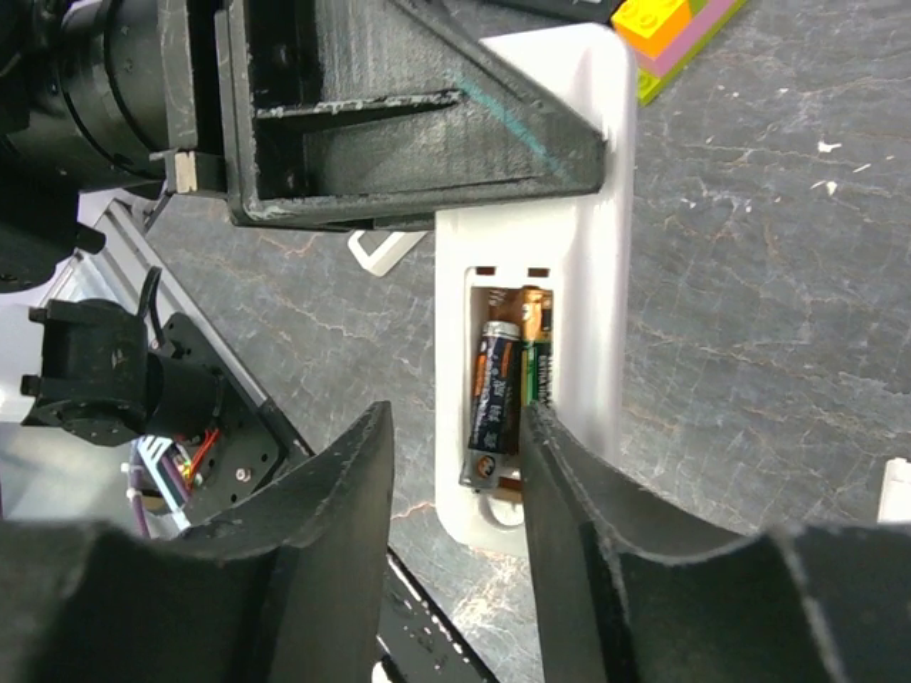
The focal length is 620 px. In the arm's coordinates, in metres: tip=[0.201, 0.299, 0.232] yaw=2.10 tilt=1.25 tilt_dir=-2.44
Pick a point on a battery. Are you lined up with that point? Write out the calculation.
Battery: pixel (498, 363)
Spot straight below the gripper: (469, 417)
Gap right in the image: about 0.011 m
Gap up in the image: about 0.012 m
Image right, in the arm's axes = (cos(yaw), sin(yaw)) = (cos(2.10), sin(2.10)) = (-0.505, 0.863)
Image up, in the arm's axes = (-sin(yaw), cos(yaw)) = (-0.863, -0.505)
Move = gap right * image right + gap up * image up = 0.011 * (-0.505, 0.863) + 0.012 * (-0.863, -0.505) = (-0.016, 0.003) m
New position = tip + move = (0.201, 0.299) + (-0.016, 0.003) = (0.185, 0.302) m
Length of the move = sqrt((-0.016)^2 + 0.003^2) = 0.016 m
Lined up (within 0.02 m)? 0.016 < 0.02, so yes
